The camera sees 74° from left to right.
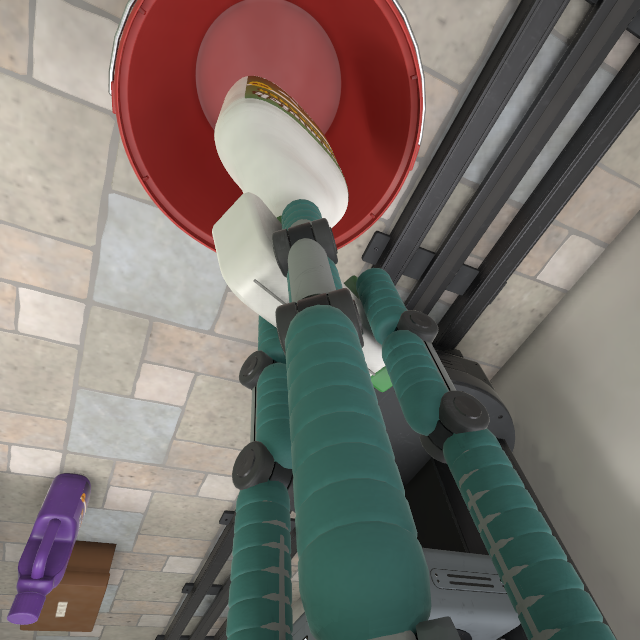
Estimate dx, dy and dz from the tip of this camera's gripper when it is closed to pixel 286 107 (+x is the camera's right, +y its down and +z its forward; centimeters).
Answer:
(-2.3, -12.9, 11.1)

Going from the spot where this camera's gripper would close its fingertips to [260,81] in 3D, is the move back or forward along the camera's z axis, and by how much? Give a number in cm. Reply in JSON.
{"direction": "forward", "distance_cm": 14.2}

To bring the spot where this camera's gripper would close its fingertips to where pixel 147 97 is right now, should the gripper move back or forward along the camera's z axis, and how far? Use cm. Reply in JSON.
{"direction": "forward", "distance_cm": 24.5}

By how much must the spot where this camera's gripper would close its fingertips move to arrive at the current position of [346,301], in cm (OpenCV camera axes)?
(0.6, 0.9, -8.1)

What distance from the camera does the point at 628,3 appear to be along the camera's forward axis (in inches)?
22.41

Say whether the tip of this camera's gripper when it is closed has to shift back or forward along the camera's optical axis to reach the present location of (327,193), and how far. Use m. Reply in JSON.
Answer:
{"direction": "forward", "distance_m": 0.077}

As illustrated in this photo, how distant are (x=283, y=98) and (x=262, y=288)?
0.217 metres

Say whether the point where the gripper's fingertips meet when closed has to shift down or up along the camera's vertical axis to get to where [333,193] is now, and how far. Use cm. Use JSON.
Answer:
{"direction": "up", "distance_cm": 6.7}

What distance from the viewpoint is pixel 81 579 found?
1.161 meters

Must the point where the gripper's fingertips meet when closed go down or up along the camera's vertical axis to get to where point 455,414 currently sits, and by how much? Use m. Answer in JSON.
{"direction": "down", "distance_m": 0.040}

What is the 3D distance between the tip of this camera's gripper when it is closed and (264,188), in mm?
84

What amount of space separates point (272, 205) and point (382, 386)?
0.108 meters

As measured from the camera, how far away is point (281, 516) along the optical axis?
0.119 metres

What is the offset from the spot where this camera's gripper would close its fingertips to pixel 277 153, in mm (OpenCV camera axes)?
(-24, -79, 62)

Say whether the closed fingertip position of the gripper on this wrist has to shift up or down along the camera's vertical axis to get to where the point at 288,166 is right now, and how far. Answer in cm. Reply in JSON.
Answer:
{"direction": "up", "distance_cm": 7.0}

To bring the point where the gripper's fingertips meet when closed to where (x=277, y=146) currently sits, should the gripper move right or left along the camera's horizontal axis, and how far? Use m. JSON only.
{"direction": "left", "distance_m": 0.024}

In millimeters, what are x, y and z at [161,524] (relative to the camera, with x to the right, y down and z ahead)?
(-458, 591, 1233)

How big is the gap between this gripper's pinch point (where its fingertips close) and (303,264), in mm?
61

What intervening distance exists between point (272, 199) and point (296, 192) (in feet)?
0.043

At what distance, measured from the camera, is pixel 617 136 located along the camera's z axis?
663mm
